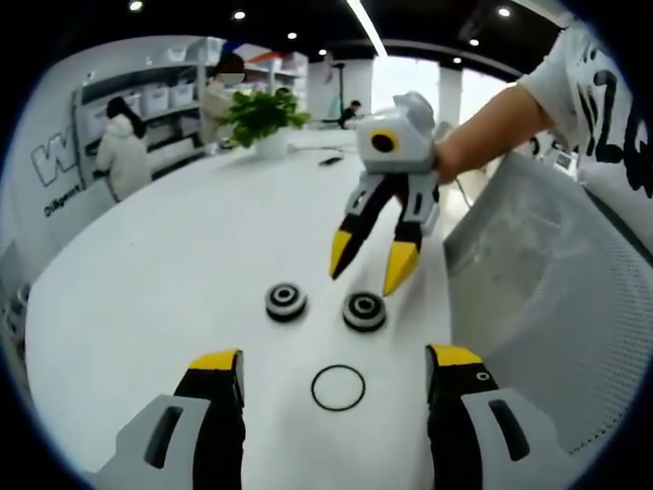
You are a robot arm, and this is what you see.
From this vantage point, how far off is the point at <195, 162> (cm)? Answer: 96.2cm, roughly.
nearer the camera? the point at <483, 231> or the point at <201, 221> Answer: The point at <483, 231> is in front.
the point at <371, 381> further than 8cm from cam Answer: yes
